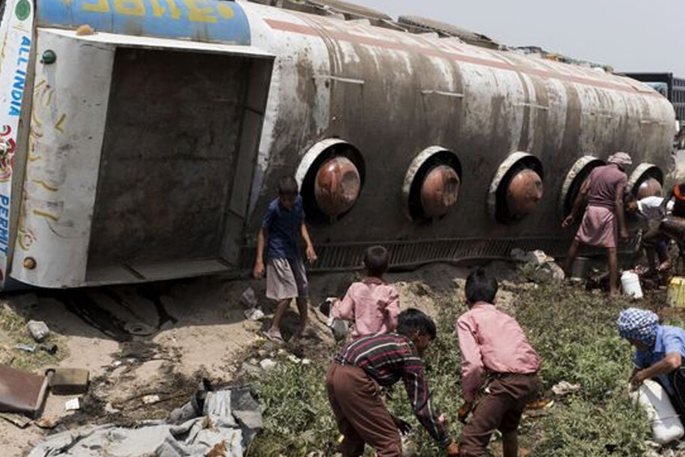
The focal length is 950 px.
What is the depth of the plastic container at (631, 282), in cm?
1081.2
